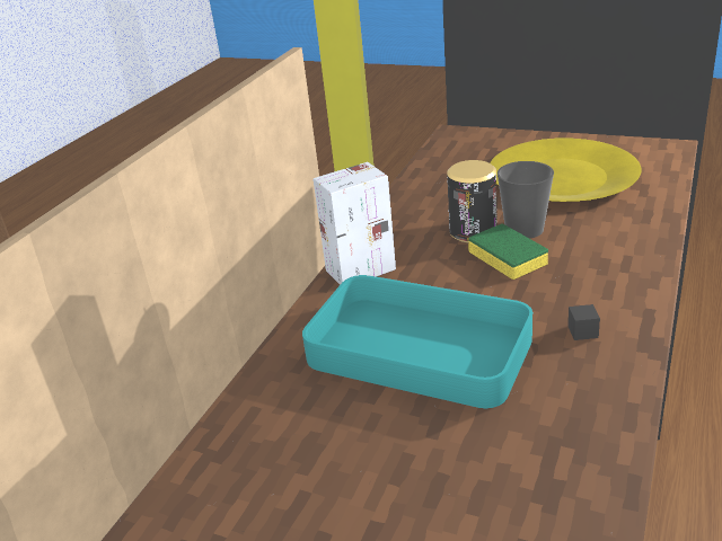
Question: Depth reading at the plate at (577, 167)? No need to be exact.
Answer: 5 ft

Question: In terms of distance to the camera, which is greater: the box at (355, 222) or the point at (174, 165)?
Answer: The point at (174, 165)

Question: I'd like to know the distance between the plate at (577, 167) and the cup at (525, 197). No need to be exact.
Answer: 1 ft

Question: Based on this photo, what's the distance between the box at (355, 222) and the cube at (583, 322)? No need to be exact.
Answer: 1 ft

